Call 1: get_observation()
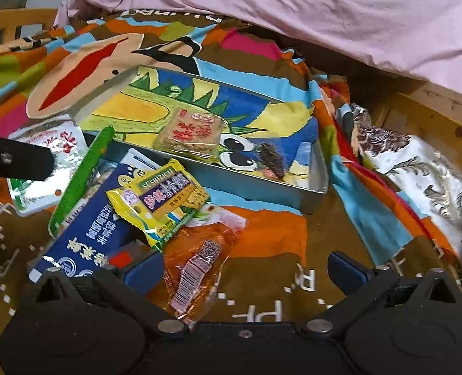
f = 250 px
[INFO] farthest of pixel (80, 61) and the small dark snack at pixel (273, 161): Pixel (80, 61)
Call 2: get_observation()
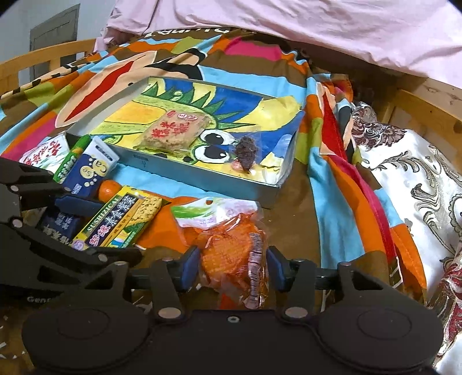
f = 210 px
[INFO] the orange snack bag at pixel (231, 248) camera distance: 5.3 inches
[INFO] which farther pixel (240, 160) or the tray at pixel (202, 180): Pixel (240, 160)
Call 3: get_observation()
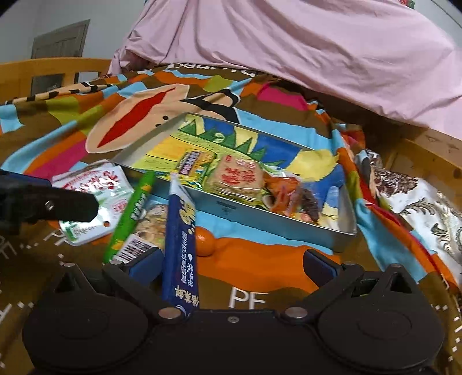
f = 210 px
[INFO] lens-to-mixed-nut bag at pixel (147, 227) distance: 7.4 inches
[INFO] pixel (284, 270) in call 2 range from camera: 3.8 inches
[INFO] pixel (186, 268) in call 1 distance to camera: 6.7 inches
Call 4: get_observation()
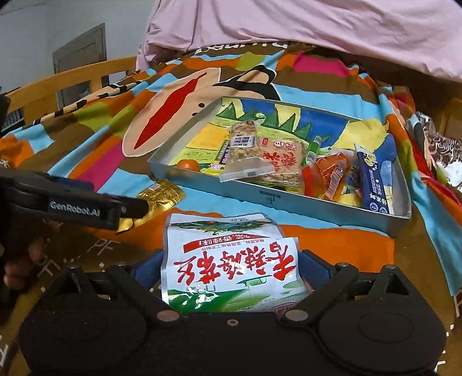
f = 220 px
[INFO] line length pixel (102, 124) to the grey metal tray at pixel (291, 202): 15.8 inches
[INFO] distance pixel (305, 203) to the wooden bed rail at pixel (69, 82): 28.5 inches
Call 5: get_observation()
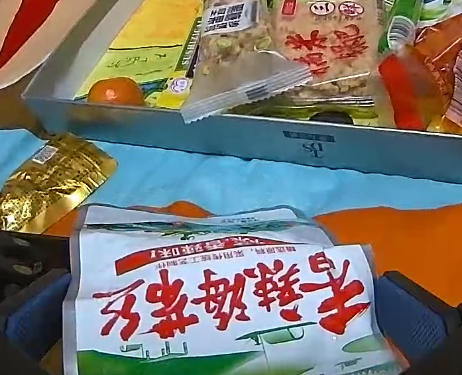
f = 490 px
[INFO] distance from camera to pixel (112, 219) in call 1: 6.3 inches
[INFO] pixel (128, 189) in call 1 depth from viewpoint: 6.9 inches
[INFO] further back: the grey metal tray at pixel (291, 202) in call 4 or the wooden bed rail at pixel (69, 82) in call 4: The wooden bed rail
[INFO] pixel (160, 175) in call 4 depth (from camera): 12.1 inches
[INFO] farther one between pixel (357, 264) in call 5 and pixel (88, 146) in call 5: Pixel (88, 146) in call 5
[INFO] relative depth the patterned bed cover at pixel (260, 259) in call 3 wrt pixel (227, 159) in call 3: -5.4 inches
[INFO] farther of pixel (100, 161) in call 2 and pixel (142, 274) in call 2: Pixel (100, 161) in call 2
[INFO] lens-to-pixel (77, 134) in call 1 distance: 9.2 inches
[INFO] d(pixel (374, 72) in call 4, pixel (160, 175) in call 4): 25.3 inches
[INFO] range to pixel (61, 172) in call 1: 8.4 inches
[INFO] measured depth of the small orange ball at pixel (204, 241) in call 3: 8.4 inches
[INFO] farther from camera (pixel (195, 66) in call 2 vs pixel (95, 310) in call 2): Pixel (195, 66) in call 2
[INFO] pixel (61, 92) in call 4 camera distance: 58.0 inches
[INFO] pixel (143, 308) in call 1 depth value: 2.4 inches
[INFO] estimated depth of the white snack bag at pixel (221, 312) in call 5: 4.8 inches
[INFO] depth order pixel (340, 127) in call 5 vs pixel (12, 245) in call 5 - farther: Pixel (340, 127) in call 5
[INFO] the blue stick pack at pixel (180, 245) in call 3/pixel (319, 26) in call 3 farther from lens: Pixel (319, 26) in call 3
